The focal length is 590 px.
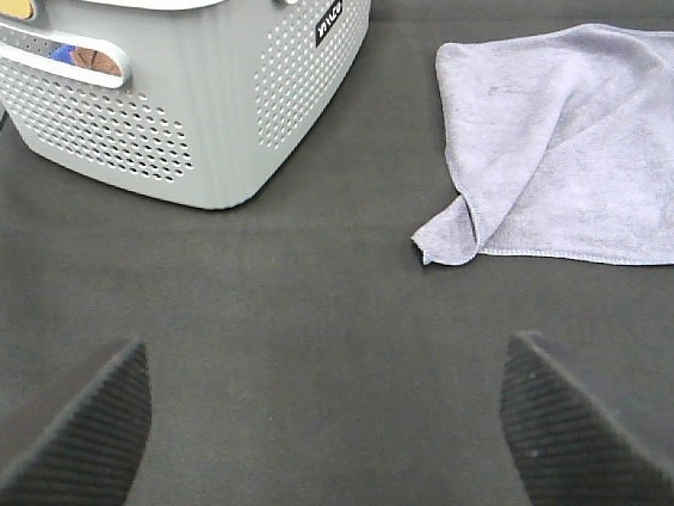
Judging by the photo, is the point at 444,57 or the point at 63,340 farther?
the point at 444,57

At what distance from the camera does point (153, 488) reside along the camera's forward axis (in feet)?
1.154

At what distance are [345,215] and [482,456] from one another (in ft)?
0.693

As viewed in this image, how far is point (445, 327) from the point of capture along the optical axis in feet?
1.393

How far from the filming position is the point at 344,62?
1.885ft

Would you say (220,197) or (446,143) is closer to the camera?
(220,197)

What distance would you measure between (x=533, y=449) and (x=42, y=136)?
0.478 metres

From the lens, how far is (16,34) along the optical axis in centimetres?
40.5

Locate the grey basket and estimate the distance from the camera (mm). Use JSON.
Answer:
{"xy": [202, 105], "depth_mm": 389}

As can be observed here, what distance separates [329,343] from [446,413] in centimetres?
8.9

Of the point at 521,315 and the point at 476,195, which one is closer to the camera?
the point at 521,315

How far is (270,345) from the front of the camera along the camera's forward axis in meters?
0.411

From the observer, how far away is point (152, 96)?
38.7cm

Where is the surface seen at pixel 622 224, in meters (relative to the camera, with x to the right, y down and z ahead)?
(0.231, -0.023, 0.486)

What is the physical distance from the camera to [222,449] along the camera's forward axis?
36.7 centimetres

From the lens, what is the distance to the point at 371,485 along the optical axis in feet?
1.171

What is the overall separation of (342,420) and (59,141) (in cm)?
31.2

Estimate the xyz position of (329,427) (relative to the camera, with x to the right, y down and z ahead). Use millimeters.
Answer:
(-5, 109, 377)
